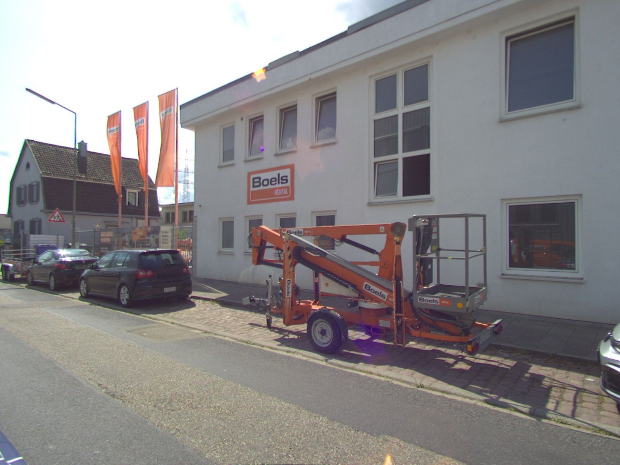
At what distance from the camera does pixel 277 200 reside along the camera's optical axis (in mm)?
11088

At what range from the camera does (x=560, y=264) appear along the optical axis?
6.82m

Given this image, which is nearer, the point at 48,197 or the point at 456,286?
the point at 456,286

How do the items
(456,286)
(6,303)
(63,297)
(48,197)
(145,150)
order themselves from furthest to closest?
(48,197)
(145,150)
(63,297)
(6,303)
(456,286)

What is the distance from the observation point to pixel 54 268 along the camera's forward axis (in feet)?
40.0

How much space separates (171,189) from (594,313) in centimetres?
1443

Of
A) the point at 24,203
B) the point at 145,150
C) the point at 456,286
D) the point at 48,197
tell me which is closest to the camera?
the point at 456,286

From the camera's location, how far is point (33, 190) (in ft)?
107

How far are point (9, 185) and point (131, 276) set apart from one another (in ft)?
119

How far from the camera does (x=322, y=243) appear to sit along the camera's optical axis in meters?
6.32

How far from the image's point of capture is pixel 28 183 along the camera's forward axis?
108ft

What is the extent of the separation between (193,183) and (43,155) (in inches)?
1072

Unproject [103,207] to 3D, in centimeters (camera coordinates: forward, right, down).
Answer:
(3423, -1875, -220)

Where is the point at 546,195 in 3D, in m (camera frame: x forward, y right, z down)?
(6.96, 4.12, -0.63)

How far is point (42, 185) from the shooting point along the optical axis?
30650mm

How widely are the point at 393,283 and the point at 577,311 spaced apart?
3456 mm

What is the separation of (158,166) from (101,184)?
22196 mm

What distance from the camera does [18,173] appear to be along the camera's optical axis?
34.6m

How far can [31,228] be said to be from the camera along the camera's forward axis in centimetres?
3229

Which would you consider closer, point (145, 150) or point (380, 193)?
point (380, 193)

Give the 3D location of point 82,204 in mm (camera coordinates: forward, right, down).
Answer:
(32786, -19847, -2337)

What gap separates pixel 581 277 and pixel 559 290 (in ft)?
1.27
